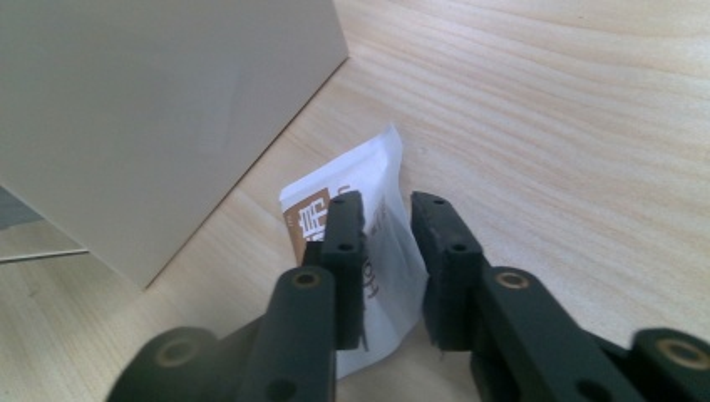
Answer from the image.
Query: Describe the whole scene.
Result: A dark gripper reaches in from the bottom of the view, with its two fingers around a small white packet that has a brown printed patch. The packet rests on a pale surface with wood grain. A plain, light grey object with straight edges stands at the upper left.
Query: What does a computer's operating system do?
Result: It manages the computer's hardware and lets other programs run.
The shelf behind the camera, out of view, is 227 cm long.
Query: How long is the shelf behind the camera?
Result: The shelf is 227 cm long.
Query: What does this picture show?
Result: A dark two-fingered gripper is positioned around a small white packet with brown printing on a light wooden surface.
Query: In this picture, how far from the camera is pixel column 551, row 263?
Result: 10.3 cm
Query: Give me the direct distance from the sachet at column 369, row 168 to pixel column 159, row 89.
Result: 6.5 cm
Query: How far away from the viewer does pixel column 159, row 89 sit?
Result: 10.4 cm
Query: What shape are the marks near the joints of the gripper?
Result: Round, like small rings.
Query: What's the length of the vector from pixel column 553, row 74 to pixel column 421, row 307?
Result: 10.0 cm
